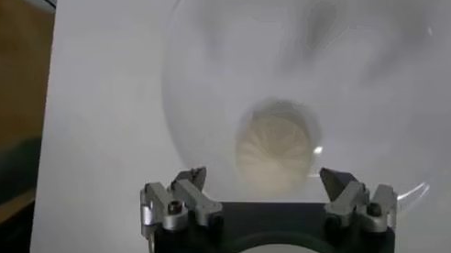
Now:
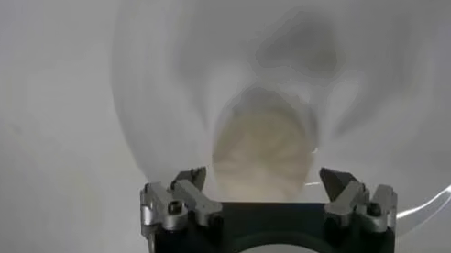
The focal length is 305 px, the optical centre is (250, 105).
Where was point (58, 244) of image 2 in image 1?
[107, 214]
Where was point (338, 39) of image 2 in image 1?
[339, 61]
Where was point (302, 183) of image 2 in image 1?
[306, 175]
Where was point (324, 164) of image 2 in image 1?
[324, 164]
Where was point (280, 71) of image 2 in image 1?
[291, 84]
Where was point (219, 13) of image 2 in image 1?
[245, 36]
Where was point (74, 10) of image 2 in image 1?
[129, 28]
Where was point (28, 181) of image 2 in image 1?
[86, 163]
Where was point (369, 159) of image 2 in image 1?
[361, 158]
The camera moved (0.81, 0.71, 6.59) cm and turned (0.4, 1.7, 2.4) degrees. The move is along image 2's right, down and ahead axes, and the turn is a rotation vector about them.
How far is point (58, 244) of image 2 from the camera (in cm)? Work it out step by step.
Match in image 1: (107, 214)
Lens distortion: small
With the camera's turn undone = (107, 214) rotated by (-0.4, -1.7, -2.4) degrees = (100, 224)
Parallax in x = 100 − 58 = 42 px
Pixels from centre = 100 − 250 = -150 px
Depth = (focal length × move right − pixels from centre × move ahead) / parallax = (305 × 0.81 − (-150) × 6.59) / 42 = (247.05 − (-988.5)) / 42 = 1235.55 / 42 = 29.4 cm
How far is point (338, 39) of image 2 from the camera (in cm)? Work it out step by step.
Match in image 1: (339, 61)
Lens distortion: small
With the camera's turn undone = (339, 61) rotated by (-0.4, -1.7, -2.4) degrees = (327, 60)
Parallax in y = 60 − 39 = 21 px
Pixels from centre = 60 − 105 = -45 px
Depth = (focal length × move down − pixels from centre × move ahead) / parallax = (305 × 0.71 − (-45) × 6.59) / 21 = (216.55 − (-296.55)) / 21 = 513.1 / 21 = 24.4 cm
